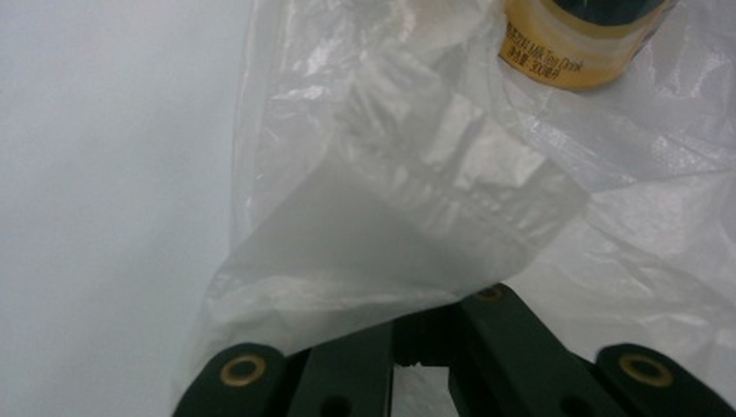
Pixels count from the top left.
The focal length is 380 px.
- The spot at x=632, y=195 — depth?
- 12.1 cm.
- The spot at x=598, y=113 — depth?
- 14.7 cm.
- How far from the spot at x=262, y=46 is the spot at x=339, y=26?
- 3.3 cm.
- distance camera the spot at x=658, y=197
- 12.2 cm.
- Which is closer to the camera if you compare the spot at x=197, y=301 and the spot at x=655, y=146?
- The spot at x=197, y=301.
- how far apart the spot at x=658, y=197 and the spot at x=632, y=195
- 0.9 cm.
